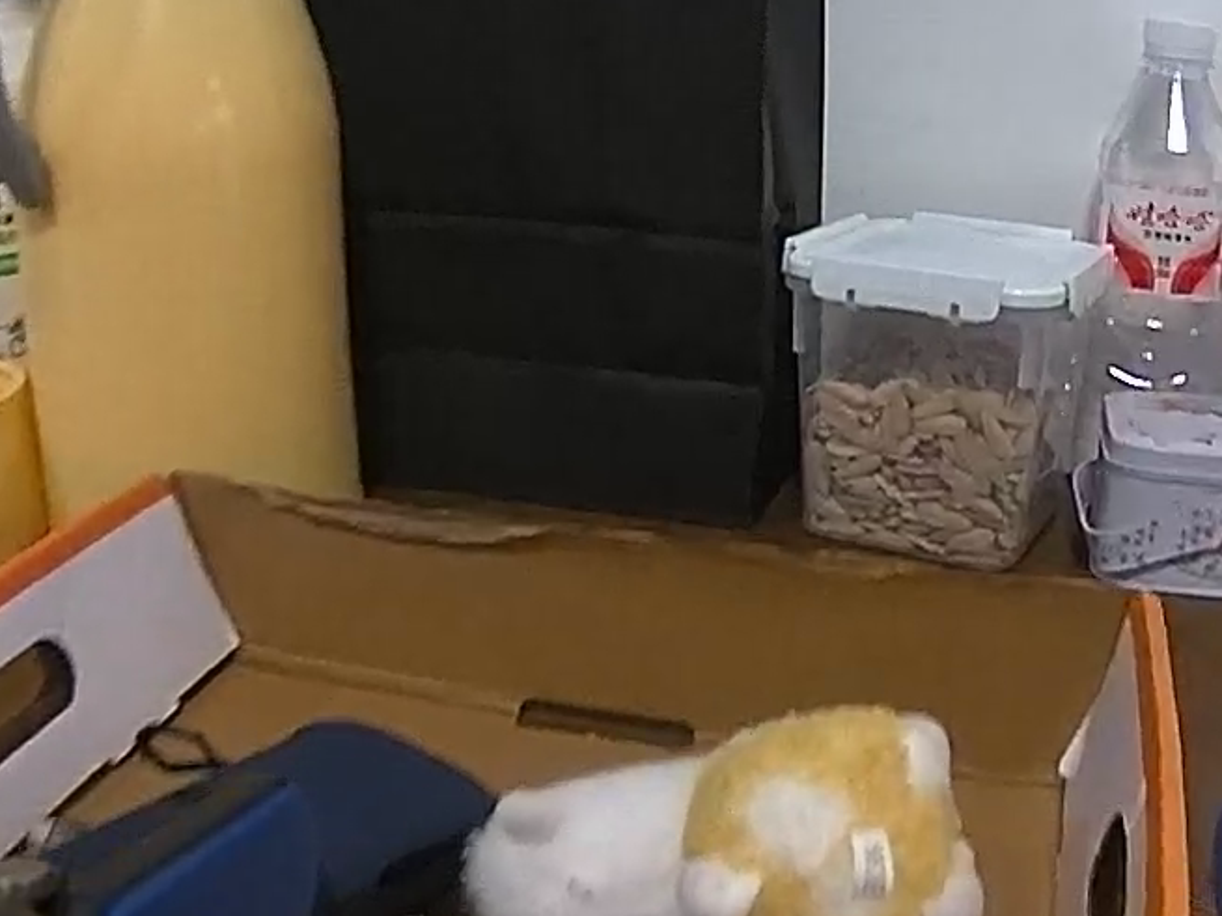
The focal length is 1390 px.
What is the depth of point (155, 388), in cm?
49.4
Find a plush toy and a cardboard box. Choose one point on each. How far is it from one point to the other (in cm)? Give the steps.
Plush toy: at (821, 829), depth: about 25.1 cm
Cardboard box: at (541, 652), depth: about 43.8 cm
Difference in the image plane: about 8.3 cm
Depth difference = 43.8 - 25.1 = 18.7 cm
Total distance = sqrt(difference in the image plane^2 + depth difference^2) = sqrt(8.3^2 + 18.7^2) = 20.5 cm
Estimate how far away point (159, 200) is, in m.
0.472
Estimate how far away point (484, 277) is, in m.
0.601
